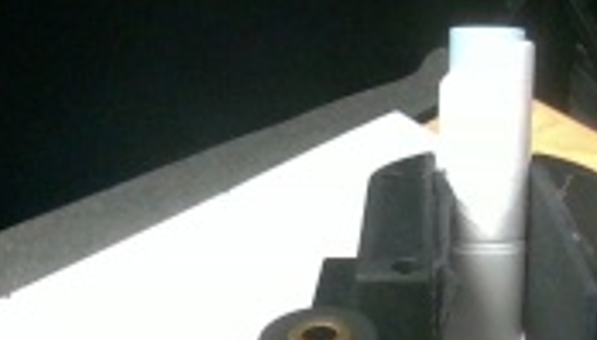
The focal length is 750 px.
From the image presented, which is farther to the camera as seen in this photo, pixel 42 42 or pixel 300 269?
pixel 42 42

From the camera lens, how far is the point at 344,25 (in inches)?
57.45

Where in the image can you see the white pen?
(488, 94)

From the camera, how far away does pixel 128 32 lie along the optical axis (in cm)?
128.5

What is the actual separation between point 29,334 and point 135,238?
0.074 metres

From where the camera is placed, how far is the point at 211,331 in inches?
14.14

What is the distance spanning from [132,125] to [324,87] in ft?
1.245

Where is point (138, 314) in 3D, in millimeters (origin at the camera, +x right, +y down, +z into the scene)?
(-76, 70, 376)

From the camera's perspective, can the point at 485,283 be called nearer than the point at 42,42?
Yes

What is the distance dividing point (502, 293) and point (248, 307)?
284 mm

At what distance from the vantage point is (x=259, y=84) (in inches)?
56.53

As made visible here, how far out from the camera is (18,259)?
131.4cm

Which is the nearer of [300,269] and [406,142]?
[300,269]

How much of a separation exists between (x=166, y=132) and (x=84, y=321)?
3.396 feet

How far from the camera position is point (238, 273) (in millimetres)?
388

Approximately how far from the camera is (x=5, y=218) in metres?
1.338

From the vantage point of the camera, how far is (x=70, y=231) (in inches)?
53.30

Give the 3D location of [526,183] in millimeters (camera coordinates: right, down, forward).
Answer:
(29, 2, 93)
